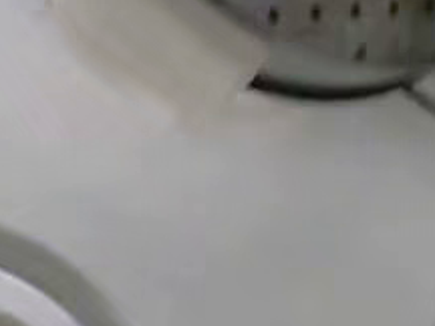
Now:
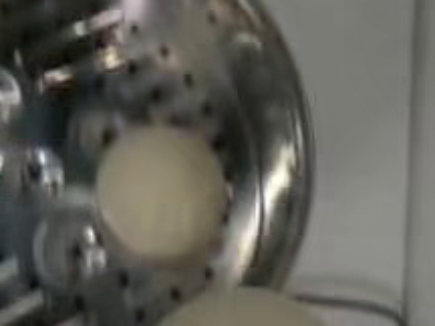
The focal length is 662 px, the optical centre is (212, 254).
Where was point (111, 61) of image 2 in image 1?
out of view
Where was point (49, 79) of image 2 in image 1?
out of view
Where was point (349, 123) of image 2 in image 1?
out of view
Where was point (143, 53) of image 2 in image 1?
out of view
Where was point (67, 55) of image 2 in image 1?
out of view
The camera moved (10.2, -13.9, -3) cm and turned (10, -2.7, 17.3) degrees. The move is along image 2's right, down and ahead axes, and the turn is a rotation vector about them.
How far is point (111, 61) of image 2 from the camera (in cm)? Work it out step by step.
Same point in image 1: out of view, so can't triangulate
Depth ≈ 41.5 cm
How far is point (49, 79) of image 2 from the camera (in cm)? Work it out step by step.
Same point in image 1: out of view, so can't triangulate
Depth ≈ 40.2 cm
